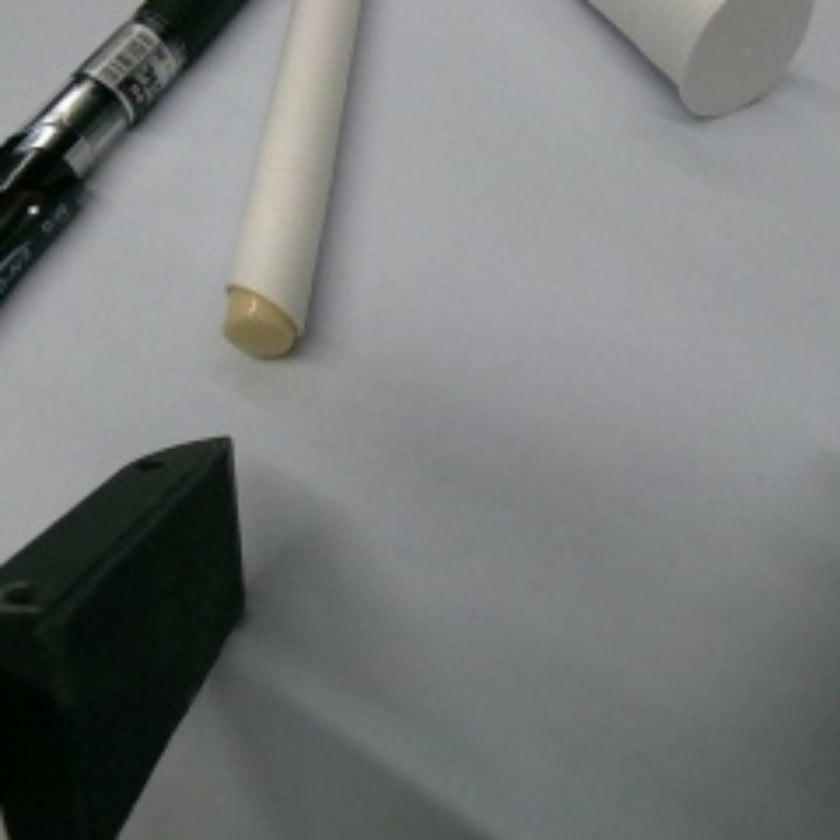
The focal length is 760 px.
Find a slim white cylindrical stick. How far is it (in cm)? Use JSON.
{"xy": [267, 288], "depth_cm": 11.0}
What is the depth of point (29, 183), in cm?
12.4
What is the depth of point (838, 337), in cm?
12.0
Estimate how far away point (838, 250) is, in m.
0.129
